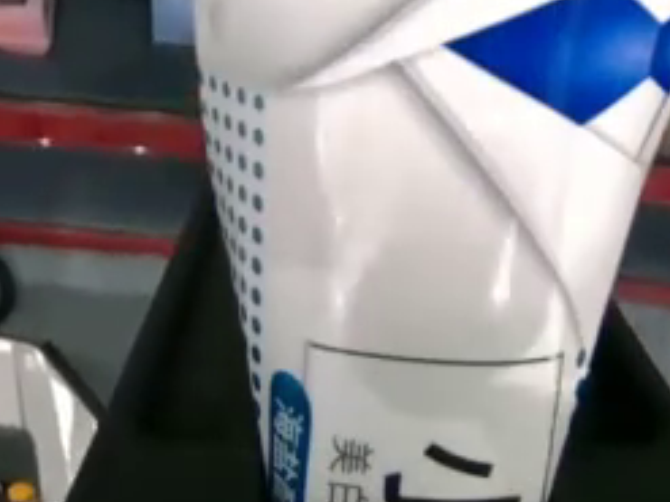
pixel (164,1) depth value:
26.0 in
pixel (128,131) / pixel (47,449) distance:
15.6 in
real distance pixel (660,269) to pixel (104,291):
28.9 in
farther item, pixel (657,275) vs pixel (47,449):
Pixel (657,275)
